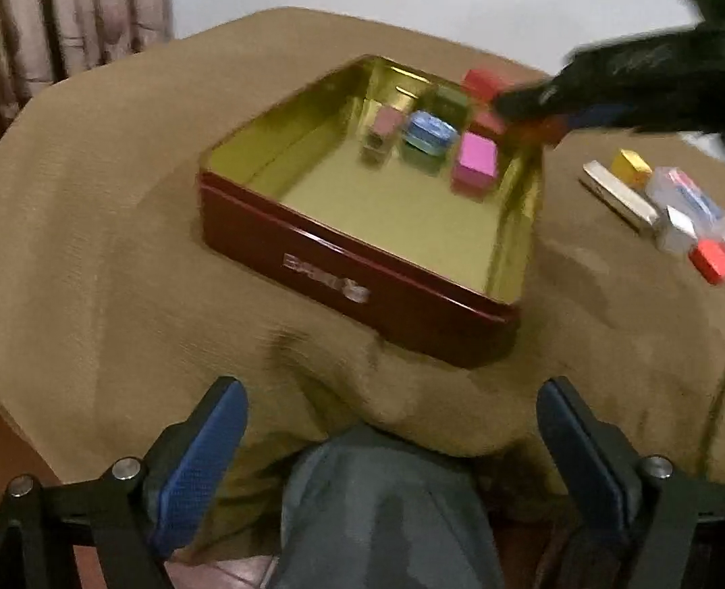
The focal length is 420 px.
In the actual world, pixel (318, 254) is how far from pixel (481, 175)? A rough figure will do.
Around 17 centimeters, point to point.
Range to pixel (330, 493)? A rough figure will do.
Somewhere near 20 centimeters.
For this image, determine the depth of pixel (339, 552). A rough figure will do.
It's about 17 centimeters away.
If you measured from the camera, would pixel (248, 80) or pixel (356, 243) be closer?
Pixel (356, 243), by the look of it.
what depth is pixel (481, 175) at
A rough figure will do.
30 centimeters from the camera.
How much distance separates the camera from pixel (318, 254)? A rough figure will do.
The depth is 19 centimeters.
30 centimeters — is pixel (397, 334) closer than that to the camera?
Yes.
